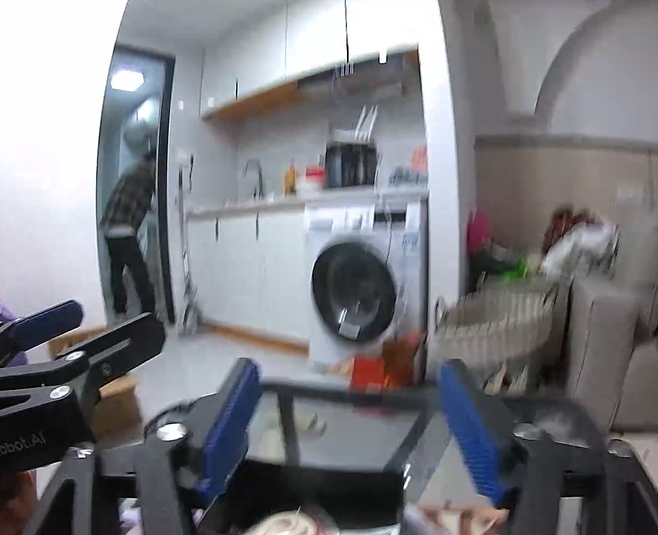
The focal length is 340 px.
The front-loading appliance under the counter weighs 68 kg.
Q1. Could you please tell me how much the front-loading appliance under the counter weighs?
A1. 68 kg

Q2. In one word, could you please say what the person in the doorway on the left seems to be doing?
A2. Standing

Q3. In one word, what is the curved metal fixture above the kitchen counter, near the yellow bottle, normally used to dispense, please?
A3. Water

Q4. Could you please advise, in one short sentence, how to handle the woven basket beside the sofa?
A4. Hold it by its handles and keep it upright so nothing spills out.

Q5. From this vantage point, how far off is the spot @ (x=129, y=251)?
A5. About 2.35 meters.

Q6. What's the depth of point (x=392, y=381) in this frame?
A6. About 1.23 meters.

